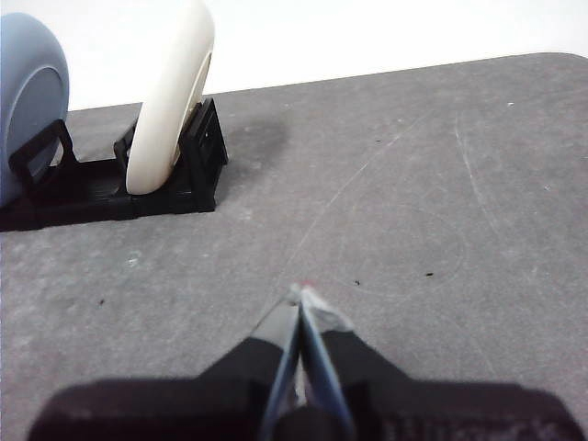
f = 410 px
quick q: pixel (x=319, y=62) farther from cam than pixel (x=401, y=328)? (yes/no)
yes

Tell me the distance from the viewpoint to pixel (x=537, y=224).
0.34 m

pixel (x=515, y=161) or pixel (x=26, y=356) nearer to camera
pixel (x=26, y=356)

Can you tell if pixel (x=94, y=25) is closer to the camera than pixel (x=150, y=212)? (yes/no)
no

